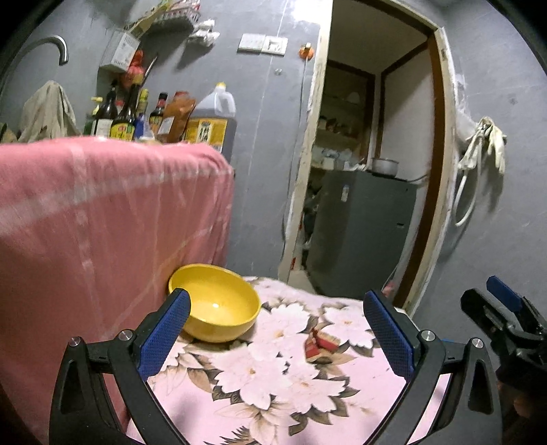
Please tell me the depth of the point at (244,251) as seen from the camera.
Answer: 29.6 in
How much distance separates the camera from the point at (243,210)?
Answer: 28.1 in
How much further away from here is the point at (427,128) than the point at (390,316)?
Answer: 37.2 in
